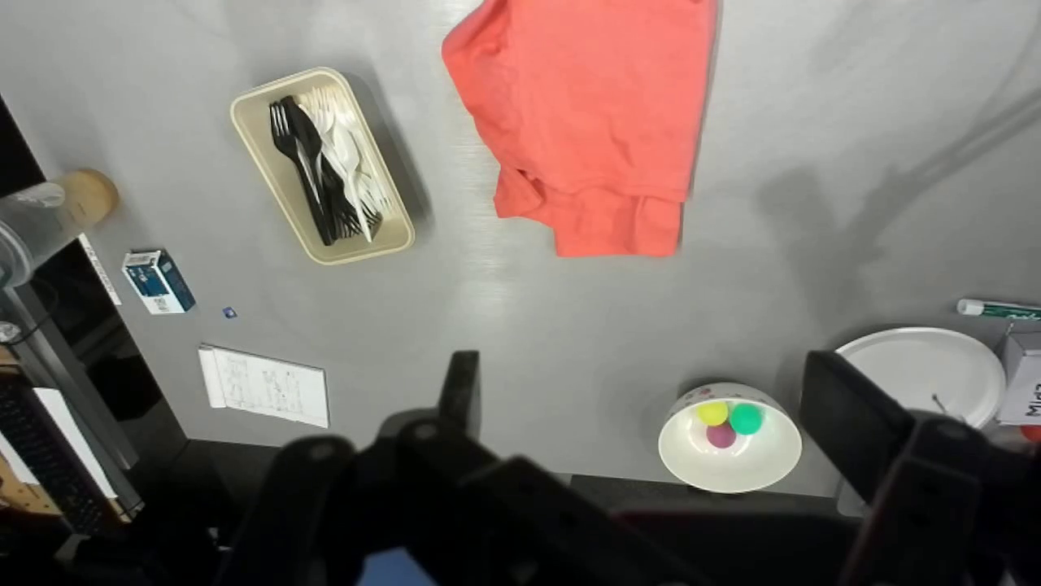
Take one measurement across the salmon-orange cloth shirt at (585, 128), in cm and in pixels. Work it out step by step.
Physical size ~ 22.6 cm
Edges: (476, 128), (699, 128)
Size in the image = 699 - 476 = 223 px
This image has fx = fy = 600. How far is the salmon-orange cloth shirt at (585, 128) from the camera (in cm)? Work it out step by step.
Depth = focal length * physical size / size in the image = 600 * 22.6 / 223 = 60.8 cm
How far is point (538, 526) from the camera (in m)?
0.084
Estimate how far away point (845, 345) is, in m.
0.743
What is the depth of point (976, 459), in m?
0.107
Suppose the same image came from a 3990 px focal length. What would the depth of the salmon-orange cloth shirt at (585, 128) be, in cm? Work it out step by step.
Depth = focal length * physical size / size in the image = 3990 * 22.6 / 223 = 404.4 cm
